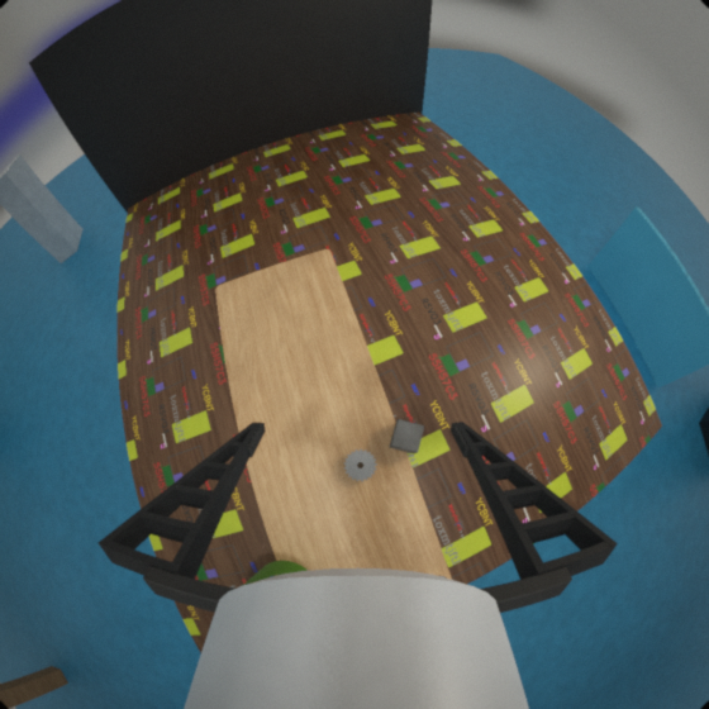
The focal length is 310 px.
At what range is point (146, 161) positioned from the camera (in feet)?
1.856

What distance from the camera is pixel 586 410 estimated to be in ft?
1.342

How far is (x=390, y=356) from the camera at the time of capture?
1.504 ft

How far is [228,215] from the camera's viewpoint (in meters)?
0.592

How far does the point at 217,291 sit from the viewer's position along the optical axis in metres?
0.515

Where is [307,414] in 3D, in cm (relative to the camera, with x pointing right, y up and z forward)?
(-6.8, -8.6, 43.0)

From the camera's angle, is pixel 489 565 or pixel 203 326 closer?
pixel 489 565

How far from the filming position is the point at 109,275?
54.78 inches

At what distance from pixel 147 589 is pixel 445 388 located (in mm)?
1408

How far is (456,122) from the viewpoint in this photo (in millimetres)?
1804

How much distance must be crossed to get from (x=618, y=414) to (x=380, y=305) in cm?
47.7

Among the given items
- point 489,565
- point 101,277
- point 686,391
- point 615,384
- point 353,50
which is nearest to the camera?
point 489,565

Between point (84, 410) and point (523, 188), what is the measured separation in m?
2.739

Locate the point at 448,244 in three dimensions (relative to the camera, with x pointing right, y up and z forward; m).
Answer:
(0.177, 0.205, 0.534)

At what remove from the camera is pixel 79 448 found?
102.5 cm

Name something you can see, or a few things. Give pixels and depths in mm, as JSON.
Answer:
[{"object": "block", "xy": [407, 436], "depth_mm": 379}, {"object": "gear", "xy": [366, 467], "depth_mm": 385}]

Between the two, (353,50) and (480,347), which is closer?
(480,347)

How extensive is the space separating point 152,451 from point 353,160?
74.8 centimetres
